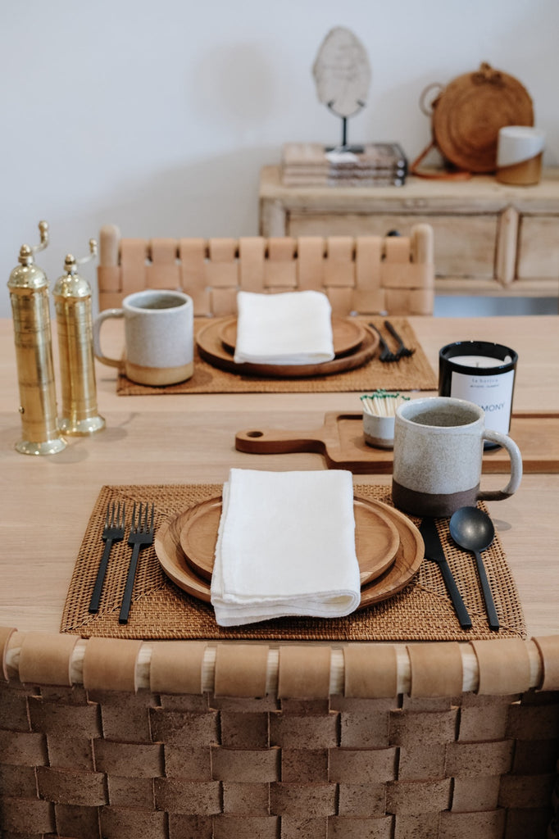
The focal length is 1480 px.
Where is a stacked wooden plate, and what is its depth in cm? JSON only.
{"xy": [371, 542], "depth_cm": 149.0}
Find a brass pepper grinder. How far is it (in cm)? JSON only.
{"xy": [34, 352], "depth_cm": 171.8}
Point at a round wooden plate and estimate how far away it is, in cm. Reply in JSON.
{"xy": [368, 591], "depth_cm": 141.3}
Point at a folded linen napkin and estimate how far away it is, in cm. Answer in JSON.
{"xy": [285, 546], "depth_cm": 145.0}
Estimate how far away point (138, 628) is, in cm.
138.1
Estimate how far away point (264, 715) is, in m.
1.254
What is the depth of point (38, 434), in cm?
175.4
